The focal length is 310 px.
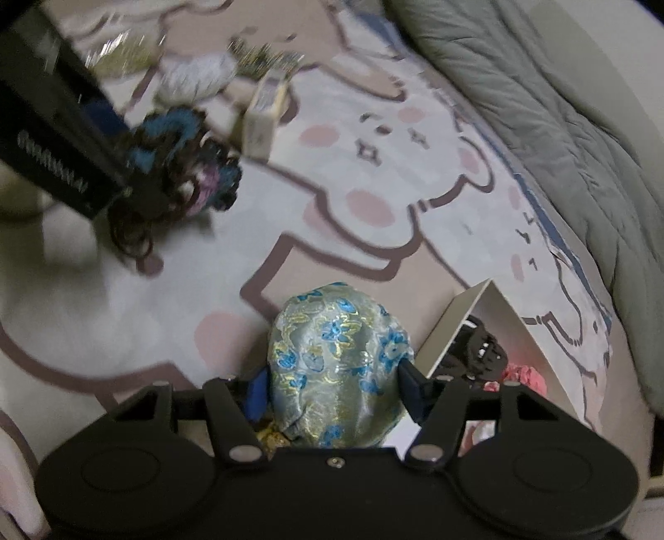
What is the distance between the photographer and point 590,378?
1.244 feet

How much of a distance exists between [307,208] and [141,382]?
18.4 cm

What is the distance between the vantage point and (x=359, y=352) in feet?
0.431

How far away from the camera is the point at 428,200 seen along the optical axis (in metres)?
0.329

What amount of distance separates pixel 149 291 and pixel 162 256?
27 mm

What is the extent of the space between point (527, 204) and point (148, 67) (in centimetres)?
58.0

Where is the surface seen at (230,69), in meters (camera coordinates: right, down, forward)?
(-0.107, -0.219, 0.238)

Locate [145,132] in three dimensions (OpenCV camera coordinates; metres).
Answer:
(-0.112, -0.091, 0.136)

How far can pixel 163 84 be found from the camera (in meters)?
0.205

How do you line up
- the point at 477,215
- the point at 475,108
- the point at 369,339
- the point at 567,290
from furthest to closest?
the point at 475,108 > the point at 567,290 > the point at 477,215 > the point at 369,339

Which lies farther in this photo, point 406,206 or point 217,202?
point 406,206

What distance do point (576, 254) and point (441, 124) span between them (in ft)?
1.382

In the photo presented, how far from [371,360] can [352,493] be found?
8.4cm

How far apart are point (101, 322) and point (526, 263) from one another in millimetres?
491

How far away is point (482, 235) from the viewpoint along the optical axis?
359mm

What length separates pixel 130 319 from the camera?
164mm

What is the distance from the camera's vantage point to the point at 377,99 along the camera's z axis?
0.360m

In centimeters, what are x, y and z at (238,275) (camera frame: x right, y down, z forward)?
(-7.0, -1.0, 20.8)

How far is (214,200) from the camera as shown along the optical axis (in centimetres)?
17.6

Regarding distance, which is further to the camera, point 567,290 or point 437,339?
point 567,290

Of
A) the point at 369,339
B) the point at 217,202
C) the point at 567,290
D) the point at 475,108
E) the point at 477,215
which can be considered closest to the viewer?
the point at 369,339

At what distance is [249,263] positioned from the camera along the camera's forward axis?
215mm

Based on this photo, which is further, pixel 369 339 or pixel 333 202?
pixel 333 202
